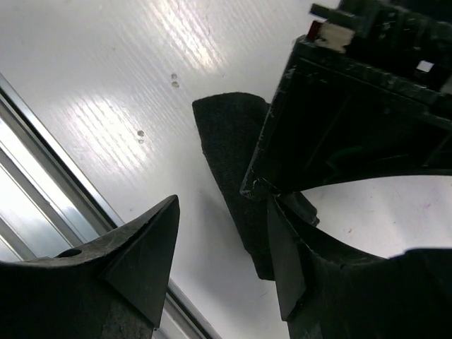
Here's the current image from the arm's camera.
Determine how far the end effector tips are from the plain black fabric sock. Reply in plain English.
5 centimeters from the fingertips.

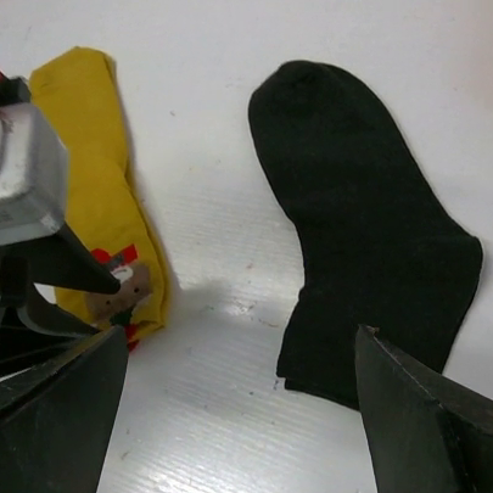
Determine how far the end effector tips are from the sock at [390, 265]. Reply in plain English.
16 centimeters from the fingertips.

